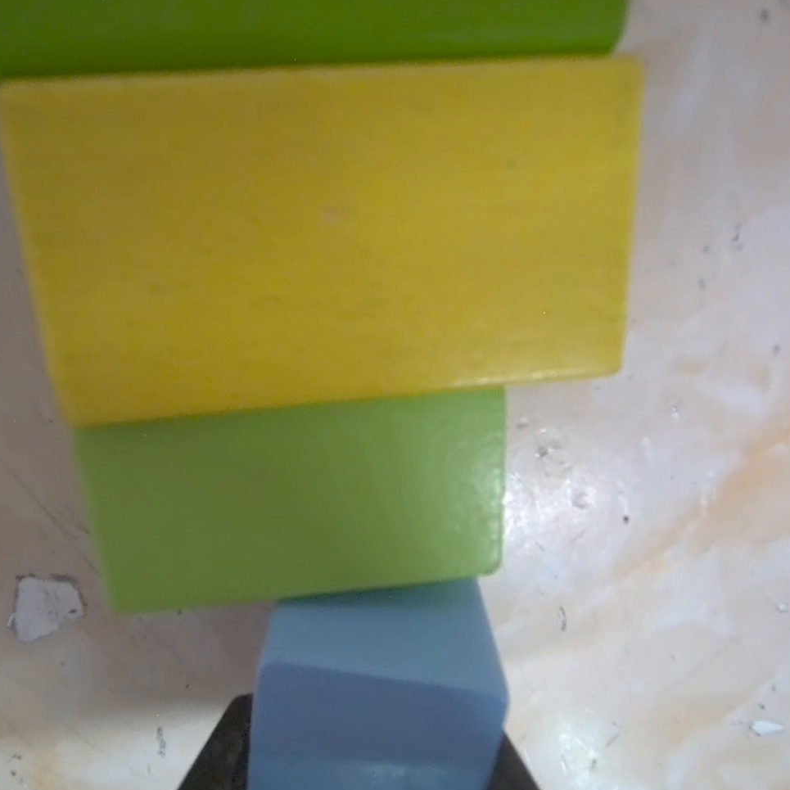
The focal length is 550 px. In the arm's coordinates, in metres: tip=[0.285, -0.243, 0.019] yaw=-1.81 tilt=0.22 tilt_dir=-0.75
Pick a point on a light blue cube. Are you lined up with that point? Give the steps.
Light blue cube: pixel (378, 716)
Spot straight below the gripper: (348, 725)
Gap right in the image ≈ 0.001 m
Gap up in the image ≈ 0.023 m
Image right, in the arm's axes = (cos(yaw), sin(yaw)) = (cos(-1.81), sin(-1.81)) = (-0.237, -0.972)
Image up, in the arm's axes = (-sin(yaw), cos(yaw)) = (0.972, -0.237)
Move = gap right · image right + gap up · image up = 0.001 · (-0.237, -0.972) + 0.023 · (0.972, -0.237) = (0.022, -0.006) m
Goal = tip + move = (0.285, -0.243) + (0.022, -0.006) = (0.307, -0.249) m
Distance to move = √(0.022² + (-0.006)²) = 0.023 m
Lined up (within 0.02 m)? 0.023 ≥ 0.02, so no
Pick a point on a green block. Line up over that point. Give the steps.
Green block: pixel (351, 494)
Spot straight below the gripper: (348, 725)
Gap right in the image ≈ -0.001 m
Gap up in the image ≈ 0.048 m
Image right, in the arm's axes = (cos(yaw), sin(yaw)) = (cos(-1.81), sin(-1.81)) = (-0.237, -0.972)
Image up, in the arm's axes = (-sin(yaw), cos(yaw)) = (0.972, -0.237)
Move = gap right · image right + gap up · image up = -0.001 · (-0.237, -0.972) + 0.048 · (0.972, -0.237) = (0.047, -0.010) m
Goal = tip + move = (0.285, -0.243) + (0.047, -0.010) = (0.332, -0.253) m
Distance to move = √(0.047² + (-0.010)²) = 0.048 m
Lined up to begin with (within 0.02 m)? 0.048 ≥ 0.02, so no
